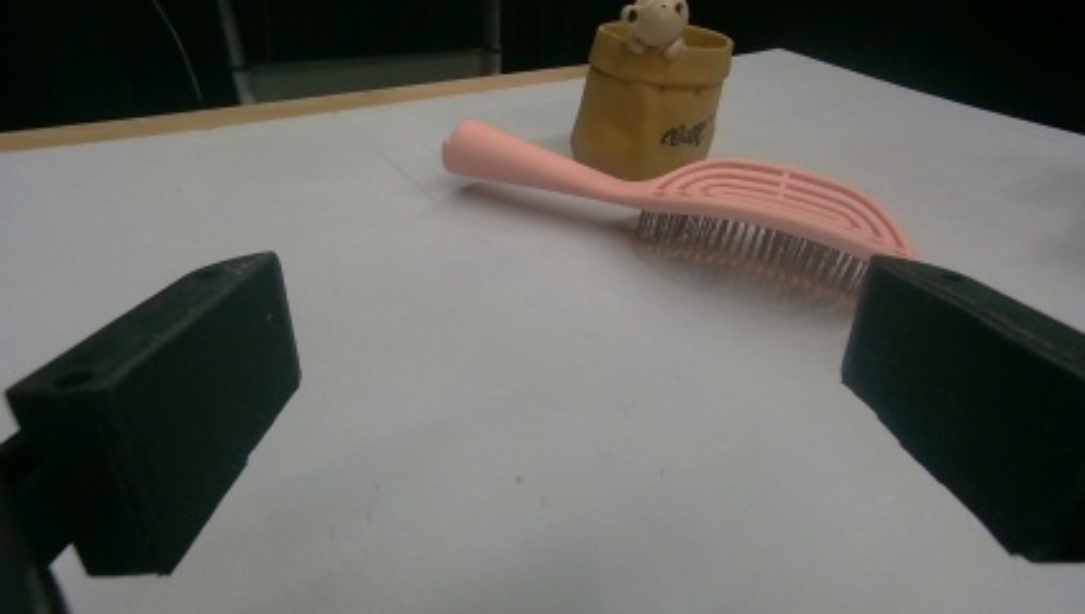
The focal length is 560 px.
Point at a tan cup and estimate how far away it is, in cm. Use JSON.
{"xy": [648, 101], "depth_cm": 29.0}
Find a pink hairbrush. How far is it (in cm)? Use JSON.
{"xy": [733, 211], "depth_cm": 24.1}
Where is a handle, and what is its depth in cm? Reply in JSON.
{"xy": [484, 154], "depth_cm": 28.2}
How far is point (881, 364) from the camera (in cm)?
8.2
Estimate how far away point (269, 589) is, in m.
0.133
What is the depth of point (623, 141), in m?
0.304
